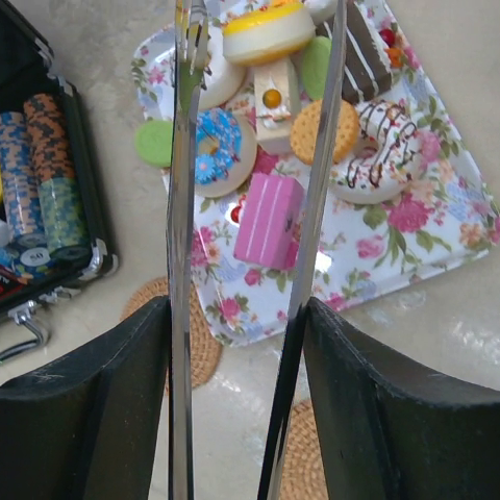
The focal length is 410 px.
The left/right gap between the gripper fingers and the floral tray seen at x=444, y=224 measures 137 mm to the right.
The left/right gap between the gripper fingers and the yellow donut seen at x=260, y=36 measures 15 mm to the right.
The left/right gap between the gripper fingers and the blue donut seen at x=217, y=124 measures 17 mm to the left.
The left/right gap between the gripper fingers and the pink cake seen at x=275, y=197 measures 26 mm to the right.
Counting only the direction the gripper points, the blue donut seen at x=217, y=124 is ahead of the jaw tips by 196 mm.
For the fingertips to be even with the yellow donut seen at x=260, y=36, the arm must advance 206 mm.
